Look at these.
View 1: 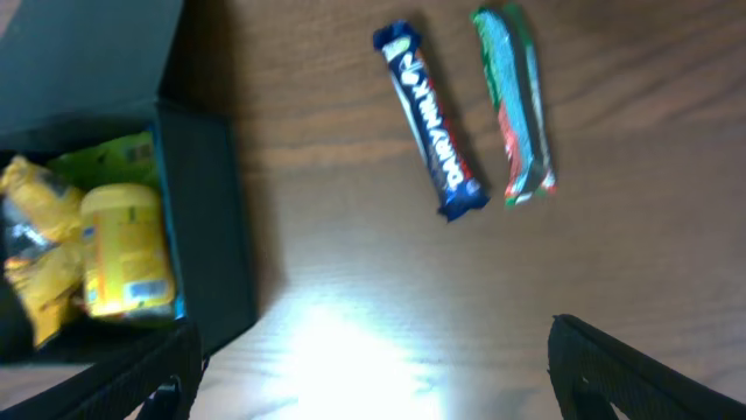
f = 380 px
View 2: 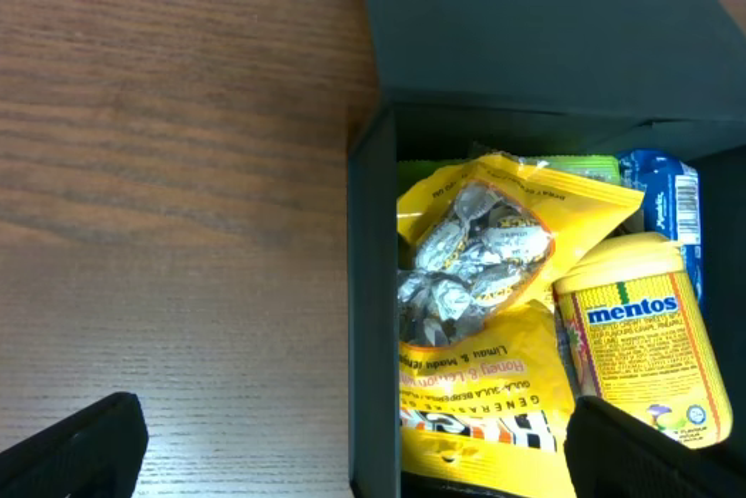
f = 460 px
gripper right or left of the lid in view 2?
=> left
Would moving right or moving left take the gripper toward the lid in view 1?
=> left
